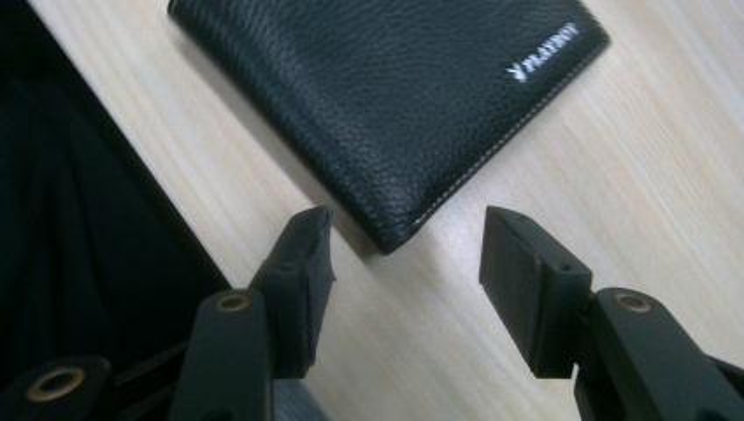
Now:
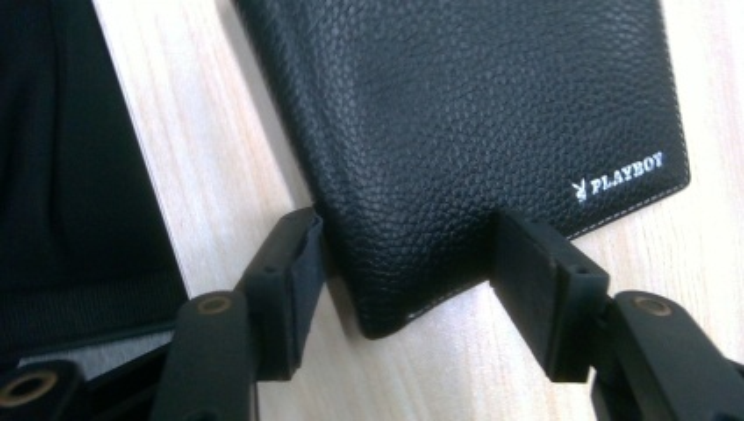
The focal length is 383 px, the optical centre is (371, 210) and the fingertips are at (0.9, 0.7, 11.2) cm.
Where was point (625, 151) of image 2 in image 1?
[539, 30]
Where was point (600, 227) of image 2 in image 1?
[551, 101]
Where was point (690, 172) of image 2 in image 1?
[606, 32]
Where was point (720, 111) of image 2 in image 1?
out of view
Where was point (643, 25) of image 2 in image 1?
out of view
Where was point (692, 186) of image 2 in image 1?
[617, 46]
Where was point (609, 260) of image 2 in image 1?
[575, 133]
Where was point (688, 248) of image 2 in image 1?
[642, 98]
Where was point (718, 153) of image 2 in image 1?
[626, 12]
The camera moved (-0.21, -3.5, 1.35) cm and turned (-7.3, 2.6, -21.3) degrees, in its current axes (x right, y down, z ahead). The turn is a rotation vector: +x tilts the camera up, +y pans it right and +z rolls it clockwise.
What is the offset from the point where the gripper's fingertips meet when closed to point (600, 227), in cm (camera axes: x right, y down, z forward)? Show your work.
In image 1: (551, 101)
Lens distortion: small
Without the rotation = (551, 101) rotated by (7.3, -2.6, 21.3) degrees = (572, 122)
Disparity in y = 122 − 227 = -105 px
Pixels from centre = 122 − 210 = -88 px
Depth = (focal length × move down − pixels from centre × move ahead) / disparity = (383 × (-3.5) − (-88) × 1.35) / (-105) = (-1340.5 − (-118.8)) / (-105) = -1221.7 / (-105) = 11.6 cm
Right of the camera = (x − centre x) × depth / focal length = (600 − 371) × 11.6 / 383 = 6.9 cm
Down from the camera = (y − centre y) × depth / focal length = (227 − 210) × 11.6 / 383 = 0.5 cm
From the fingertips = (right, down, depth) − fingertips = (6.9, 0.5, 11.6) − (0.9, 0.7, 11.2) = (6.0, -0.2, 0.4) cm
Between the fingers? no
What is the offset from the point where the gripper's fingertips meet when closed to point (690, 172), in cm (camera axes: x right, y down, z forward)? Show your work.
In image 1: (606, 32)
Lens distortion: small
Without the rotation = (606, 32) rotated by (7.3, -2.6, 21.3) degrees = (653, 76)
Disparity in y = 76 − 172 = -96 px
Pixels from centre = 76 − 210 = -134 px
Depth = (focal length × move down − pixels from centre × move ahead) / disparity = (383 × (-3.5) − (-134) × 1.35) / (-96) = (-1340.5 − (-180.9)) / (-96) = -1159.6 / (-96) = 12.1 cm
Right of the camera = (x − centre x) × depth / focal length = (690 − 371) × 12.1 / 383 = 10.1 cm
Down from the camera = (y − centre y) × depth / focal length = (172 − 210) × 12.1 / 383 = -1.2 cm
From the fingertips = (right, down, depth) − fingertips = (10.1, -1.2, 12.1) − (0.9, 0.7, 11.2) = (9.2, -1.9, 0.9) cm
Between the fingers? no
